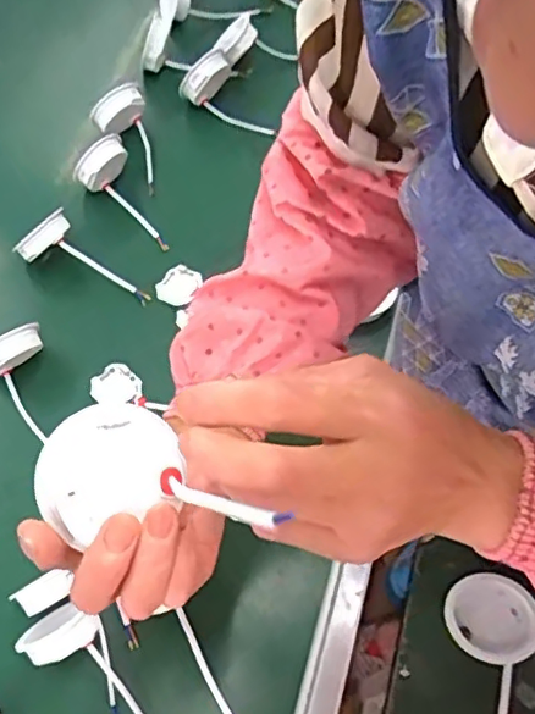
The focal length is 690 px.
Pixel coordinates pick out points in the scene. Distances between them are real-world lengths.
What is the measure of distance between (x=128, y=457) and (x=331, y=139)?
0.732 feet

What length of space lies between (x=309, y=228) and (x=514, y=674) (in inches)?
16.19

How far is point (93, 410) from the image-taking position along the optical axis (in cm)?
31.6

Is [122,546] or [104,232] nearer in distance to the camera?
[122,546]

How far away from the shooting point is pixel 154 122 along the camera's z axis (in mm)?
904

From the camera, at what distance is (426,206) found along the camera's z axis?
330 millimetres

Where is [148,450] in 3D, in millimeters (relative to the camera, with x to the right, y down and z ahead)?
(-55, 43, 309)

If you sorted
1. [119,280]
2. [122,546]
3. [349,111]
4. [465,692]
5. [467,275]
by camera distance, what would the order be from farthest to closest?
[119,280] → [465,692] → [349,111] → [467,275] → [122,546]

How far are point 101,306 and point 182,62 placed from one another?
1.318ft

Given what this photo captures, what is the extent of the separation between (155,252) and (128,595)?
0.522m

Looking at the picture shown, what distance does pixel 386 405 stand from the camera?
270 millimetres

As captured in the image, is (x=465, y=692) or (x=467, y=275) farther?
(x=465, y=692)

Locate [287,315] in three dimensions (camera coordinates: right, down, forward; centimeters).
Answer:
(1.1, -2.6, 44.0)

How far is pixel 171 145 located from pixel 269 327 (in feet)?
1.912

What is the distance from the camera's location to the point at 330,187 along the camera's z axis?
41.7cm

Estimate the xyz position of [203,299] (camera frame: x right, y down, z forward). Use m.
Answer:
(-0.045, -0.039, 0.462)

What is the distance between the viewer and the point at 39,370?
2.267 ft

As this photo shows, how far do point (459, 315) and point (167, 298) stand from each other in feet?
1.407

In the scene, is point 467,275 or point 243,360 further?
point 243,360

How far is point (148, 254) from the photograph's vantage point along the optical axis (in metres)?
0.766

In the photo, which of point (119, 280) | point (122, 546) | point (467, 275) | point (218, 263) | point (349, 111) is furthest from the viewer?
point (218, 263)

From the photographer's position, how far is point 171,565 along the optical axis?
30.6 centimetres

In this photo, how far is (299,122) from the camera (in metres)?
0.446
